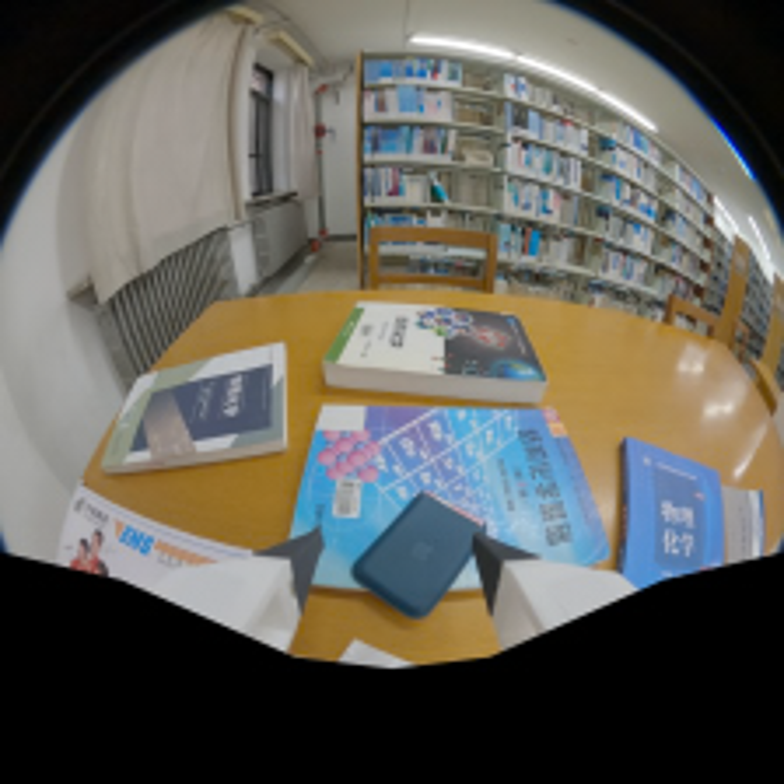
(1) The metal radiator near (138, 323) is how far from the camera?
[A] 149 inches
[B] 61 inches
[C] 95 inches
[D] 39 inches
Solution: D
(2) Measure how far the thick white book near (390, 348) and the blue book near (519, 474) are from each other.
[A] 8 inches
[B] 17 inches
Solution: A
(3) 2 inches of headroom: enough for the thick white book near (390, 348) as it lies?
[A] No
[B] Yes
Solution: B
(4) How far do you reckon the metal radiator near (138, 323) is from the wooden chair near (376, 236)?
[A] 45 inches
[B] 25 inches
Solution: A
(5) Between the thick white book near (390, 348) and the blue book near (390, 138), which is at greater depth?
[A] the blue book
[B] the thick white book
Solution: A
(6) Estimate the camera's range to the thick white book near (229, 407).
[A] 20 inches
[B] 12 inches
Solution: B
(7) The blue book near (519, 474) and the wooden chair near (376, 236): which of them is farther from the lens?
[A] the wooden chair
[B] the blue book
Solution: A
